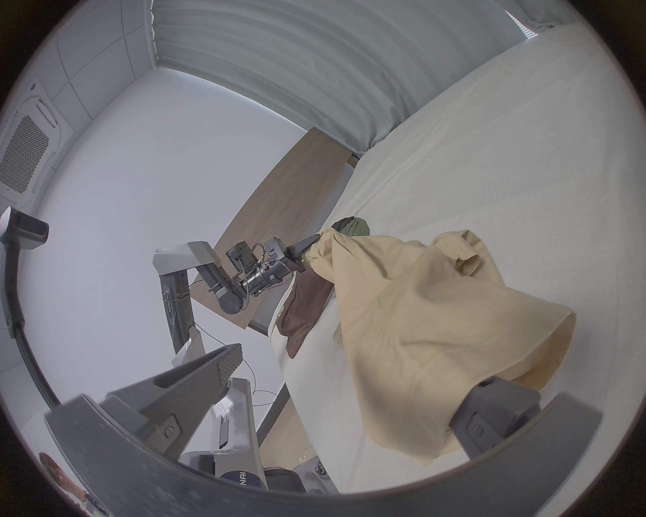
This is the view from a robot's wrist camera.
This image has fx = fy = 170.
From where this photo was taken, how far away is the surface at (185, 175)? No need to be exact. Tell me briefly.
About 91 cm from the camera.
From where this photo was taken, how far away is the surface at (426, 154)? No need to be exact. Tell me briefly.
About 44 cm from the camera.
From where this photo was taken, how far away is the surface at (280, 115)? No need to be exact. Tell me briefly.
About 119 cm from the camera.
From where this photo was taken, how far away is the surface at (294, 162)? No need to be exact. Tell me briefly.
About 112 cm from the camera.
